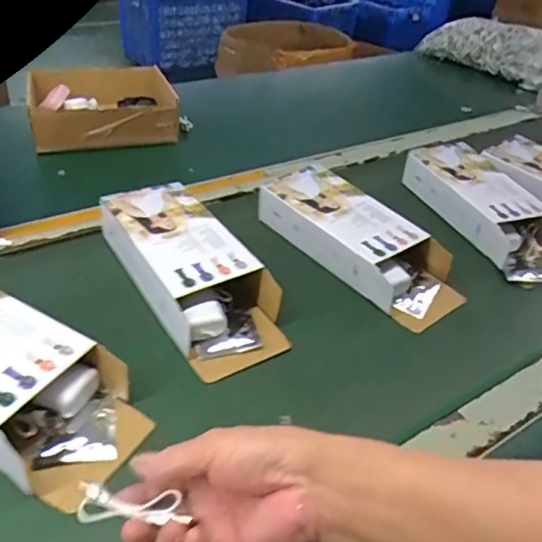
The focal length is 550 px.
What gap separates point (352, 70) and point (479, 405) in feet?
3.98

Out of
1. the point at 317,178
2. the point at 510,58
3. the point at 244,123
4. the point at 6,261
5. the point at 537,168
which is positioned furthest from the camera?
the point at 244,123

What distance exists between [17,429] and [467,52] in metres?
1.23

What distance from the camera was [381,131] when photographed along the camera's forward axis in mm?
1519

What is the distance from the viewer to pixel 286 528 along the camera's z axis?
289 millimetres

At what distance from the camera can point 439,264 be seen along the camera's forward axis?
0.62 meters

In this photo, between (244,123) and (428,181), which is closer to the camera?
(428,181)

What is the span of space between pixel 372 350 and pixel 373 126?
3.212 feet

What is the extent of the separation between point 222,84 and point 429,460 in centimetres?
129.4

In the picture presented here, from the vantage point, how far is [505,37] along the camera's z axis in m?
1.23

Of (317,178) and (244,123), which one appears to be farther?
(244,123)

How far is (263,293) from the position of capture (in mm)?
557

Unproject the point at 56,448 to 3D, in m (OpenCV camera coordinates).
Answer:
(-0.163, 0.134, 0.418)

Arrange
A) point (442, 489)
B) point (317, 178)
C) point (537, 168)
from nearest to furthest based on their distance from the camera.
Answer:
point (442, 489) → point (317, 178) → point (537, 168)

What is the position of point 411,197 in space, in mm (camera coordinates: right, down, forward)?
(199, -105, 784)

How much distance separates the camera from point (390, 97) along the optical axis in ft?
4.84

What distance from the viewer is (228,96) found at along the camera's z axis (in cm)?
146.8

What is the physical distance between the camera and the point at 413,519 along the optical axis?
277mm

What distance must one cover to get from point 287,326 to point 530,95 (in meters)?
0.82

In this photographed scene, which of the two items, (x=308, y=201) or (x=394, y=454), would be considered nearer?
(x=394, y=454)

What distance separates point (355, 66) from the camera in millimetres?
1500

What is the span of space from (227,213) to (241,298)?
0.648ft

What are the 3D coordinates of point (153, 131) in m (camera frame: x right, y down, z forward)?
(-0.174, -0.206, 0.813)
